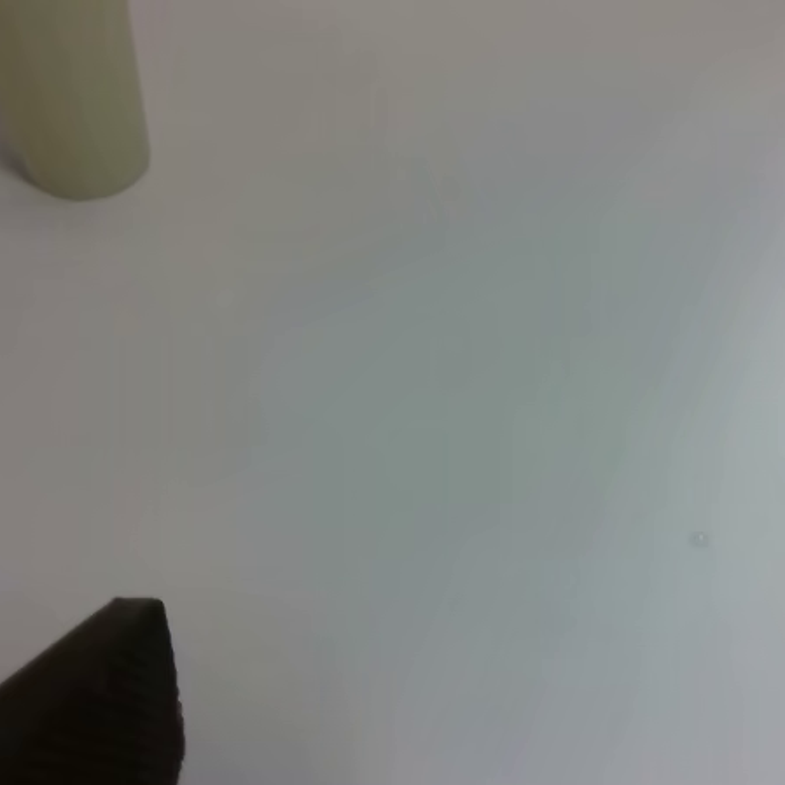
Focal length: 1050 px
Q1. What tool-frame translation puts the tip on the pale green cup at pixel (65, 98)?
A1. left: 18.2 cm, up: 3.3 cm, forward: 33.6 cm

